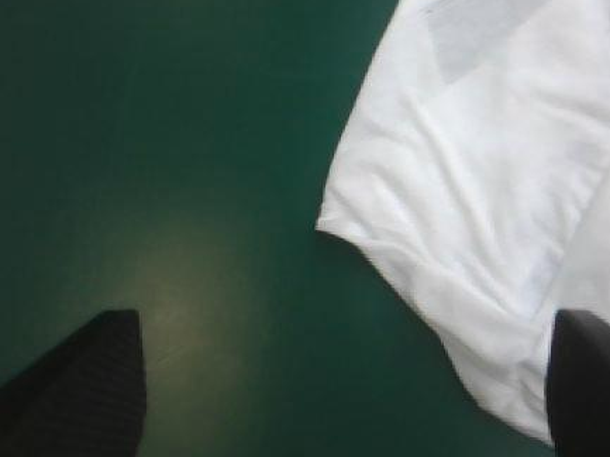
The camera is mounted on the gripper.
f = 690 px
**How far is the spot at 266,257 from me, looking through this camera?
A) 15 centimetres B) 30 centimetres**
B)

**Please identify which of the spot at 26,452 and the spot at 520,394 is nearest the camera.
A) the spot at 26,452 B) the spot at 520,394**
A)

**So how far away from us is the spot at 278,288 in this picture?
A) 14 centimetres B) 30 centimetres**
B)

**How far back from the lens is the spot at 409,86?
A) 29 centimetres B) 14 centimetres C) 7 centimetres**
A)

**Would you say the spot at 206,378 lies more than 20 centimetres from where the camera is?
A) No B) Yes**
B)

